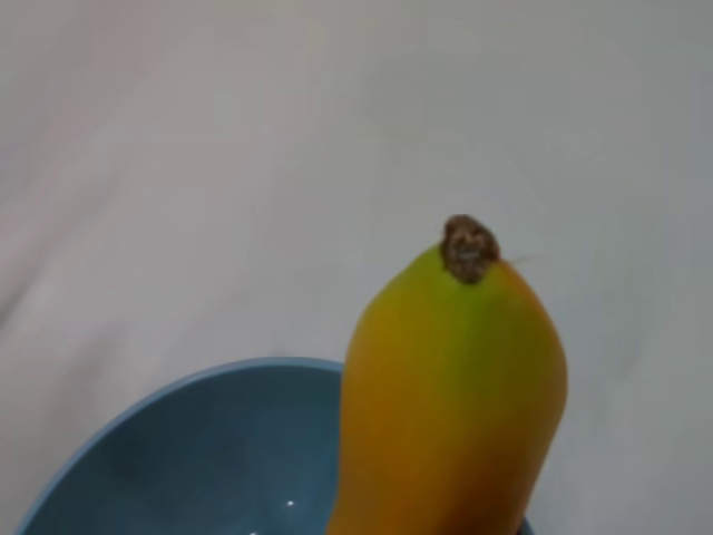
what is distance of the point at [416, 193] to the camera 33.2 cm
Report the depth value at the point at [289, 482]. 25.9 cm
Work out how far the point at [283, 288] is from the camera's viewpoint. 32.0 cm
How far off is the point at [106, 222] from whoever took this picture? 36.3 cm
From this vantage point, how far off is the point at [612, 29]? 35.9 cm
